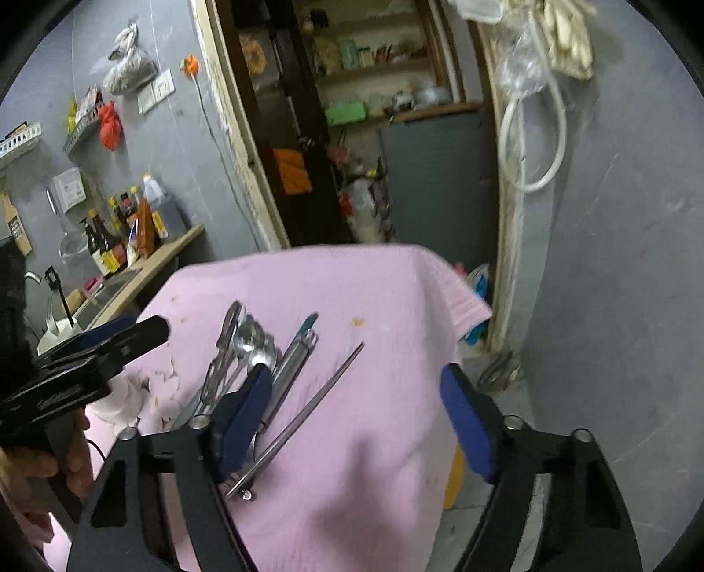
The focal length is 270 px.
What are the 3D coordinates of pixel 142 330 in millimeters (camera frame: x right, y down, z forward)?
(-119, 19, 117)

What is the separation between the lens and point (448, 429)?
0.608ft

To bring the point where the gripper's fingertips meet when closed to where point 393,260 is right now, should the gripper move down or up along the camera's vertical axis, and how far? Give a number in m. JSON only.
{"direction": "up", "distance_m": 0.084}

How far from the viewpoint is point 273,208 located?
0.754m

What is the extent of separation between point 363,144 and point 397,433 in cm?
191.4

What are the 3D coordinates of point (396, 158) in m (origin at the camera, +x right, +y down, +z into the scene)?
(0.154, -0.502, 0.883)

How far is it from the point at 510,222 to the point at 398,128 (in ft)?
1.669

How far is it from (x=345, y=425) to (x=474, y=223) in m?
1.048

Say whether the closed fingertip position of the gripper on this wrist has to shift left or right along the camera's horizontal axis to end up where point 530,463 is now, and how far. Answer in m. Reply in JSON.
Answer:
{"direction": "right", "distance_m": 0.048}

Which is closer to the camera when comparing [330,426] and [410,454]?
[410,454]

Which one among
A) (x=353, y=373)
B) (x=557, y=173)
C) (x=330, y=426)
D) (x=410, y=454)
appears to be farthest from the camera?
(x=557, y=173)

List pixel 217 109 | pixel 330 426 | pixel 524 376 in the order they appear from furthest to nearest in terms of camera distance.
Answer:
pixel 524 376
pixel 217 109
pixel 330 426

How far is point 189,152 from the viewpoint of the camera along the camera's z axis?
0.607 m

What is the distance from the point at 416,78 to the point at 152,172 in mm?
1663

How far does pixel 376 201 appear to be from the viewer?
1.570 m

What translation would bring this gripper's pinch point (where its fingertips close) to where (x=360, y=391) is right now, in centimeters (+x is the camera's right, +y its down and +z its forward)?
(0.4, 4.0, 8.0)

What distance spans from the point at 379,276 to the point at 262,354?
0.532ft

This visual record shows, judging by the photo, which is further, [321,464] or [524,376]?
[524,376]

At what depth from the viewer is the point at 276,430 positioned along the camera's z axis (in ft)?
0.635

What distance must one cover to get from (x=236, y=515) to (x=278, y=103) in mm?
1578

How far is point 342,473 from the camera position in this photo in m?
0.156

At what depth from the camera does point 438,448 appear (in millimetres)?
170

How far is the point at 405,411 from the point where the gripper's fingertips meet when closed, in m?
0.083

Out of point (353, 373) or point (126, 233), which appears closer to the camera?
point (353, 373)

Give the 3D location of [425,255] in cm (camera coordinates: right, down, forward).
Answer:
(9.8, -5.7, 35.8)

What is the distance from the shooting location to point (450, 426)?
0.618ft

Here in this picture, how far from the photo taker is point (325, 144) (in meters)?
1.353
